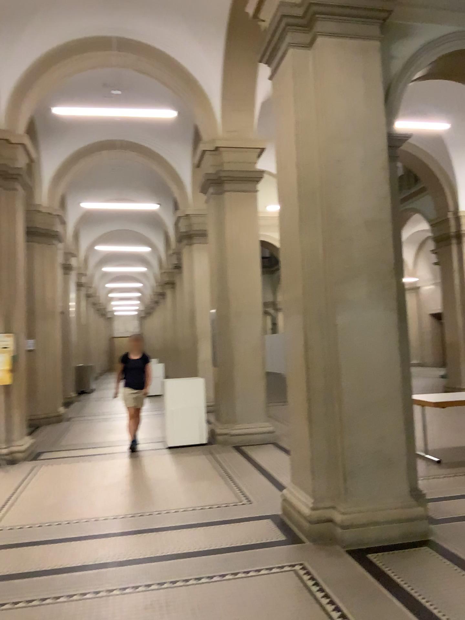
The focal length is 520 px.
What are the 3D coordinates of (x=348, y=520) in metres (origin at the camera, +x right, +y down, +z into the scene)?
(0.85, 1.56, 3.80)

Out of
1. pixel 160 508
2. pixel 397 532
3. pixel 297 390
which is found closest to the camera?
pixel 397 532

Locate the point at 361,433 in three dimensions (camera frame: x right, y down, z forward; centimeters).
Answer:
(97, 96, 394)

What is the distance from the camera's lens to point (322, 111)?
418 centimetres

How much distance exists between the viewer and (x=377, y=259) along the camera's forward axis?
4086 millimetres

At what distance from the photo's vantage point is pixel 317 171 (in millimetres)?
4199

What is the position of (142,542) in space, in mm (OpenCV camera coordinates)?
(-695, 1799, 3973)

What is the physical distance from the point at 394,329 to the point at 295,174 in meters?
1.52

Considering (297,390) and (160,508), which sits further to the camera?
(160,508)

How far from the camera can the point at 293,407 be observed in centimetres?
434

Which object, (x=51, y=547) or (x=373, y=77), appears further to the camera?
(x=373, y=77)

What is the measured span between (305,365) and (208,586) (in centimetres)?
174

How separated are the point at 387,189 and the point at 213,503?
3172mm

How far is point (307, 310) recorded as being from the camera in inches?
163

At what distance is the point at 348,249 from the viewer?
4.04 meters

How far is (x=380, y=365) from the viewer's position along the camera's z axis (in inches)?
159

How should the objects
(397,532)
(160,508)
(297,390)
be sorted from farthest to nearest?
(160,508) > (297,390) > (397,532)

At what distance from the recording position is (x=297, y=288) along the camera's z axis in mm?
4211

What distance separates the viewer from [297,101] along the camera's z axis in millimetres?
4289

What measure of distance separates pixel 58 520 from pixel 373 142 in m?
4.20

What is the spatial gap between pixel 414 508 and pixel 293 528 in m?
0.94

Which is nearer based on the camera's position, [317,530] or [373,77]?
[317,530]

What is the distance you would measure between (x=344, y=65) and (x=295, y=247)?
4.93 ft
